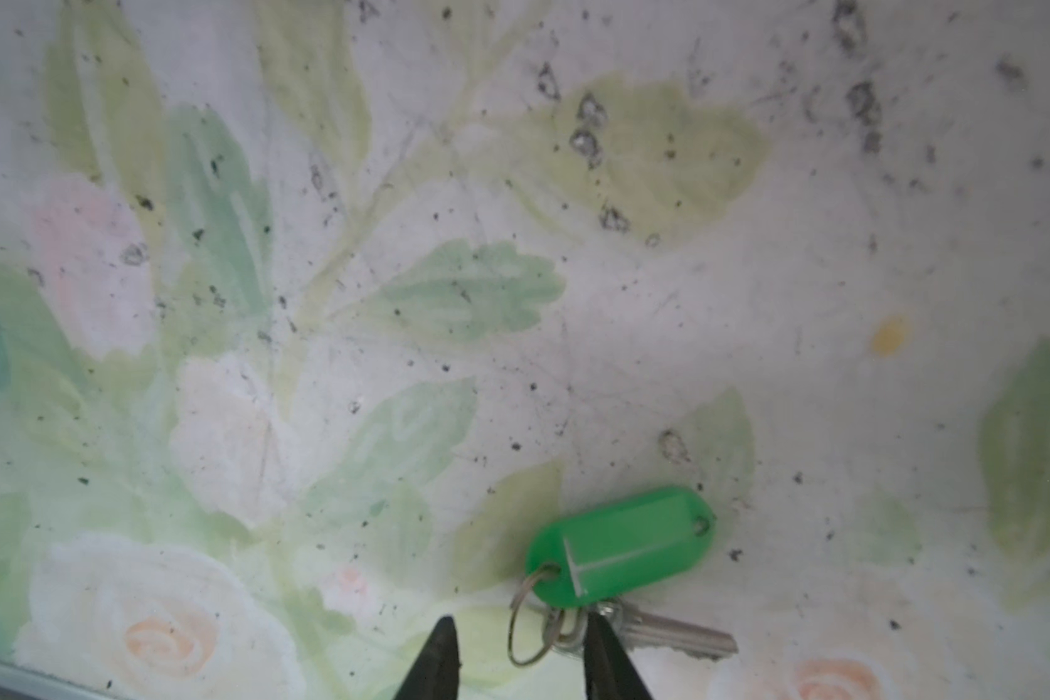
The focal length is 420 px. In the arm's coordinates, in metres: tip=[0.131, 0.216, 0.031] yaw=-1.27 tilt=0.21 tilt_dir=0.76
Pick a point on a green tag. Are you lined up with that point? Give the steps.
Green tag: pixel (621, 540)
Where the gripper would land: (522, 577)
Offset right in the image ≈ 0.025 m
Offset up in the image ≈ 0.014 m
Image right, in the arm's axes = (cos(yaw), sin(yaw)) = (cos(-1.27), sin(-1.27)) = (0.296, -0.955)
Image up, in the arm's axes = (-sin(yaw), cos(yaw)) = (0.955, 0.296)
Move = offset right * image right + offset up * image up = 0.025 * (0.296, -0.955) + 0.014 * (0.955, 0.296) = (0.021, -0.020) m
Goal = tip + move = (0.131, 0.216) + (0.021, -0.020) = (0.152, 0.196) m
Length of the move = sqrt(0.021^2 + (-0.020)^2) = 0.029 m
Lined up (within 0.02 m)? 0.029 >= 0.02, so no
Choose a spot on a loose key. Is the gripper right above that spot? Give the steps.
Loose key: pixel (681, 635)
Where the gripper would land: (522, 577)
Offset right in the image ≈ 0.044 m
Offset up in the image ≈ -0.017 m
Image right, in the arm's axes = (cos(yaw), sin(yaw)) = (cos(-1.27), sin(-1.27)) = (0.296, -0.955)
Image up, in the arm's axes = (-sin(yaw), cos(yaw)) = (0.955, 0.296)
Move = offset right * image right + offset up * image up = 0.044 * (0.296, -0.955) + (-0.017) * (0.955, 0.296) = (-0.003, -0.047) m
Goal = tip + move = (0.131, 0.216) + (-0.003, -0.047) = (0.128, 0.169) m
Length of the move = sqrt((-0.003)^2 + (-0.047)^2) = 0.047 m
Lined up (within 0.02 m)? 0.047 >= 0.02, so no
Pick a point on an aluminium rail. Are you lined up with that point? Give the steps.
Aluminium rail: pixel (29, 691)
Where the gripper would land: (522, 577)
Offset right in the image ≈ -0.164 m
Offset up in the image ≈ -0.052 m
Image right, in the arm's axes = (cos(yaw), sin(yaw)) = (cos(-1.27), sin(-1.27)) = (0.296, -0.955)
Image up, in the arm's axes = (-sin(yaw), cos(yaw)) = (0.955, 0.296)
Move = offset right * image right + offset up * image up = -0.164 * (0.296, -0.955) + (-0.052) * (0.955, 0.296) = (-0.098, 0.141) m
Goal = tip + move = (0.131, 0.216) + (-0.098, 0.141) = (0.033, 0.357) m
Length of the move = sqrt((-0.098)^2 + 0.141^2) = 0.172 m
Lined up (within 0.02 m)? 0.172 >= 0.02, so no
